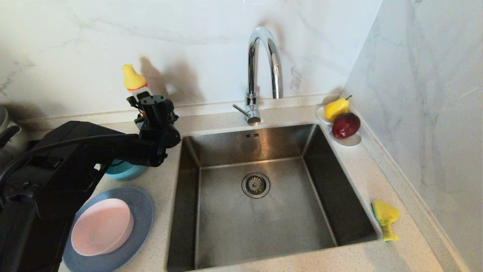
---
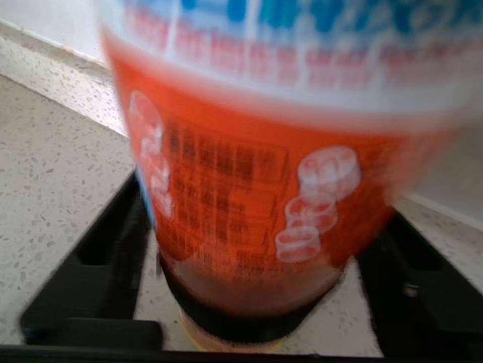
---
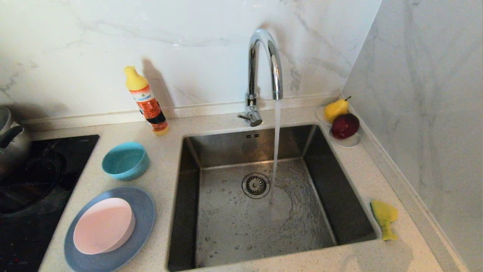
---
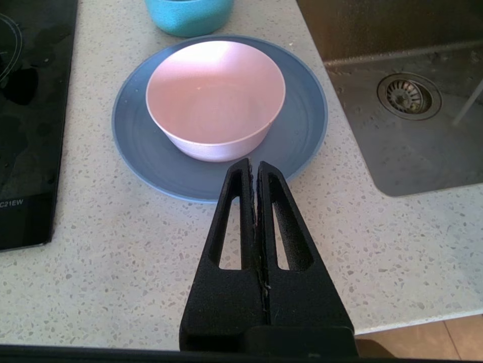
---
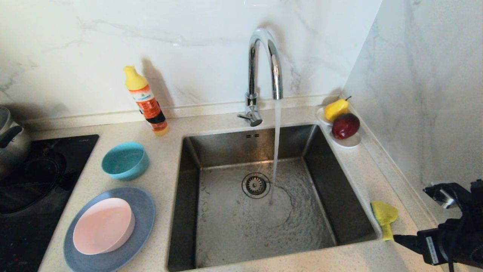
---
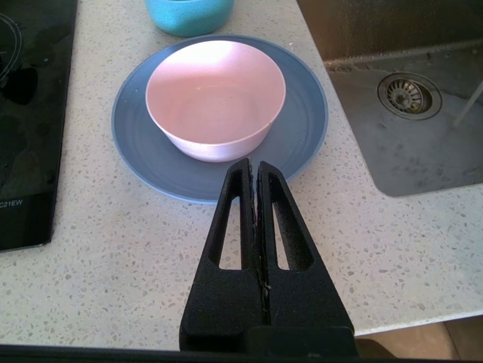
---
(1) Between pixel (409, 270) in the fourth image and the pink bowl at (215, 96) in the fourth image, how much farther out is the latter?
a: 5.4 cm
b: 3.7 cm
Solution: a
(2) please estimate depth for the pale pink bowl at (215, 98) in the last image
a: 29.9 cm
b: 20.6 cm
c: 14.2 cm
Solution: a
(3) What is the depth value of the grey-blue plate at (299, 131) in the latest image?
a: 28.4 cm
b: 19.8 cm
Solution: a
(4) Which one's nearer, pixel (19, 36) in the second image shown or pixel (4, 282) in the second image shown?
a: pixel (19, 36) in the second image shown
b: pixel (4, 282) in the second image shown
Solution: b
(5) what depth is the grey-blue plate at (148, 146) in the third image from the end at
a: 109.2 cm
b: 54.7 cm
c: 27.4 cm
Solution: c
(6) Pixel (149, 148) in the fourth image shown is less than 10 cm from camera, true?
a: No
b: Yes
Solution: a
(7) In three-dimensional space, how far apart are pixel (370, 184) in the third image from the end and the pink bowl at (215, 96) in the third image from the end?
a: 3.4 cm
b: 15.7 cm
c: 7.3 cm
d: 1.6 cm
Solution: b
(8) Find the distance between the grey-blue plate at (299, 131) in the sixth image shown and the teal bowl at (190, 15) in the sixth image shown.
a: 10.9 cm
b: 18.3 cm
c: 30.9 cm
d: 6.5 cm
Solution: b
